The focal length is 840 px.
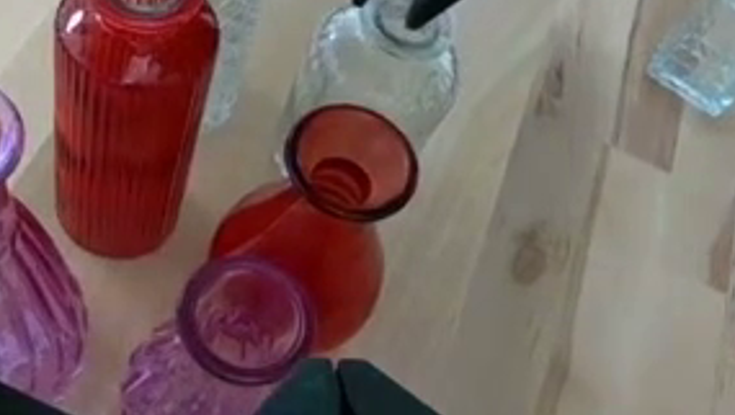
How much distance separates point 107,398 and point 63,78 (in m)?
0.12

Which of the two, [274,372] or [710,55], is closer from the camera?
[274,372]

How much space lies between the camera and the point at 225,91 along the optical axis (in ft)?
1.18

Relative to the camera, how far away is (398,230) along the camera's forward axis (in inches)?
15.03

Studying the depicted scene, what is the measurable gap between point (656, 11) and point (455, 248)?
0.949 ft

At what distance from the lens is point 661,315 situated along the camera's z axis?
1.511 feet

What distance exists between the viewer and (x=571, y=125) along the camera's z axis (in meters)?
0.51

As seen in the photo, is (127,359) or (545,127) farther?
(545,127)

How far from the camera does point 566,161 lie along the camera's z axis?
1.625 feet

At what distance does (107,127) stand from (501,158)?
21.8 centimetres

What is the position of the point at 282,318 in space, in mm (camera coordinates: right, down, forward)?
(-23, 29, 219)

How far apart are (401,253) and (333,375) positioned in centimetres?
28.0

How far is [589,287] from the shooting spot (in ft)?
1.49

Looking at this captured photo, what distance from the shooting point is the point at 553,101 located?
516 millimetres

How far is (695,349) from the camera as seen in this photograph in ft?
1.50

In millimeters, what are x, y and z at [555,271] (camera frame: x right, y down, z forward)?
(98, 35, 454)

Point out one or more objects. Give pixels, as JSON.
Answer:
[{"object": "small round clear vase", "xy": [377, 65]}]

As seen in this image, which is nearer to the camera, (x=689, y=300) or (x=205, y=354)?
(x=205, y=354)
